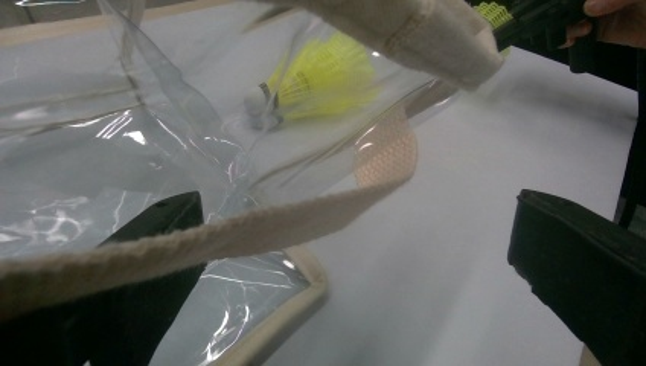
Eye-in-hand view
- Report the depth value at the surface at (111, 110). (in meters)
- about 0.270 m
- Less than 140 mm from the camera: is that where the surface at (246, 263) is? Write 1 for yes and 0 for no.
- 0
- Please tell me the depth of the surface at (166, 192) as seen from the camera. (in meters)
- about 0.217 m
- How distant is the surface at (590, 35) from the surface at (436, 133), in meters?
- about 0.205 m
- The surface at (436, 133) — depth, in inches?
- about 12.4 in
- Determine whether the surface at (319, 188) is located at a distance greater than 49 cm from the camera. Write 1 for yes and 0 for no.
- 0
